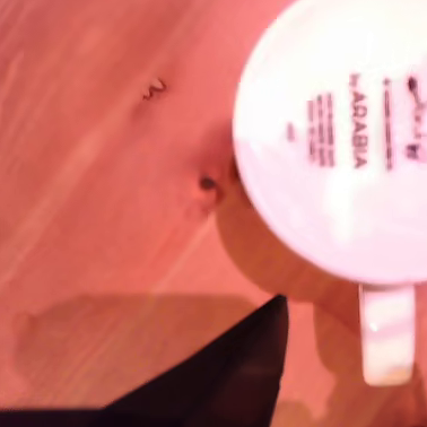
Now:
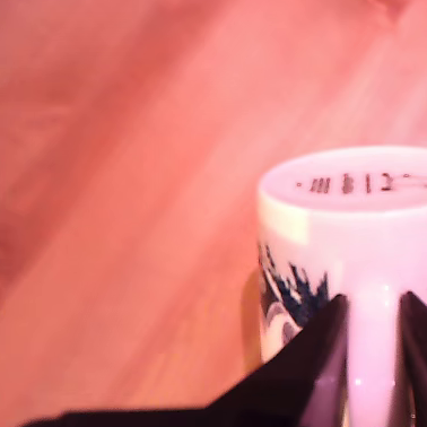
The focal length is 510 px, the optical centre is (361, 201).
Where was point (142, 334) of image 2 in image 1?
out of view
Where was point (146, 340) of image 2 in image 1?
out of view
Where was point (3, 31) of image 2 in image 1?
out of view
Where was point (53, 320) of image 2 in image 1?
out of view
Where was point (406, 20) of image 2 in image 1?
out of view
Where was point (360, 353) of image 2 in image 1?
moved
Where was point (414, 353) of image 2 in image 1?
on the gripper
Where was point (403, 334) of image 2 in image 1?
on the gripper
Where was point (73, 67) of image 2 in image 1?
out of view
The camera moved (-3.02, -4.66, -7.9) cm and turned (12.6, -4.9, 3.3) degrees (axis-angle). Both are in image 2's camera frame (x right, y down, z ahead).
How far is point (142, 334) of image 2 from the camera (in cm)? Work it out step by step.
Same point in image 1: out of view, so can't triangulate
Depth ≈ 27.7 cm
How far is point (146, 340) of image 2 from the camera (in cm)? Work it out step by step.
Same point in image 1: out of view, so can't triangulate
Depth ≈ 27.6 cm
